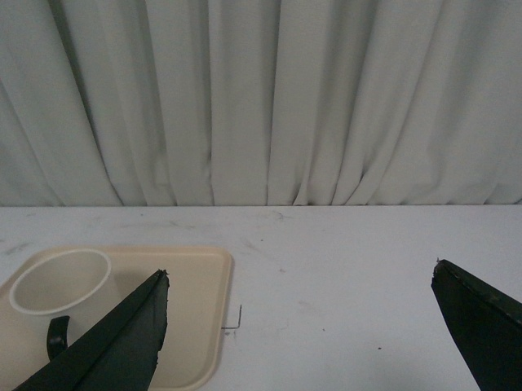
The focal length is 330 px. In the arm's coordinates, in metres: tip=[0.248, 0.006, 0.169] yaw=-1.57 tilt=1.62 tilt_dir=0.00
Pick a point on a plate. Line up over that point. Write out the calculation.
Plate: pixel (196, 310)
Spot straight below the gripper: below the image
Error right in the image: about -0.096 m
Error up in the image: about 0.222 m
Image right, in the arm's axes = (cos(yaw), sin(yaw)) = (cos(-1.57), sin(-1.57)) = (0.001, -1.000)
Image up, in the arm's axes = (-sin(yaw), cos(yaw)) = (1.000, 0.001)
Move = error right * image right + error up * image up = -0.096 * (0.001, -1.000) + 0.222 * (1.000, 0.001) = (0.222, 0.096) m
New position = tip + move = (0.248, 0.006) + (0.222, 0.096) = (0.470, 0.102) m
Length of the move = sqrt(0.222^2 + 0.096^2) = 0.242 m
Already lined up (within 0.02 m)? 0.242 >= 0.02, so no
